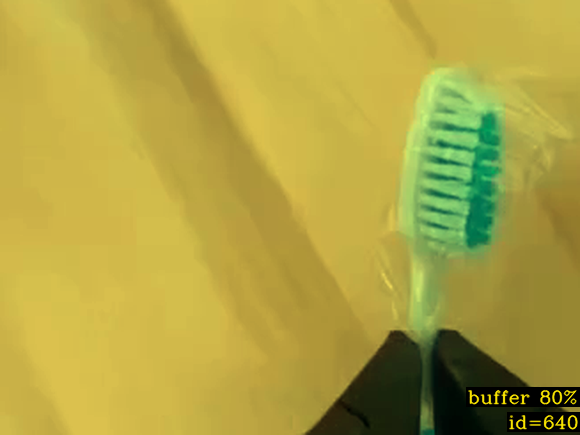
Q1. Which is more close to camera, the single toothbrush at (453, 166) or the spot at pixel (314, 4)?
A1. The single toothbrush at (453, 166).

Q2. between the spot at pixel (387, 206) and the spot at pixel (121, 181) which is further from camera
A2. The spot at pixel (121, 181).

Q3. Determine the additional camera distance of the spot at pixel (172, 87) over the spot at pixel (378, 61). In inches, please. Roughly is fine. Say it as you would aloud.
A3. One inch.

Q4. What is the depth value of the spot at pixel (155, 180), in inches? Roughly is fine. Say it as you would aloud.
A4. Six inches.

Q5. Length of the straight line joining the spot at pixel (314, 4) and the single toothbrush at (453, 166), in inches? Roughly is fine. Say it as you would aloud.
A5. Two inches.

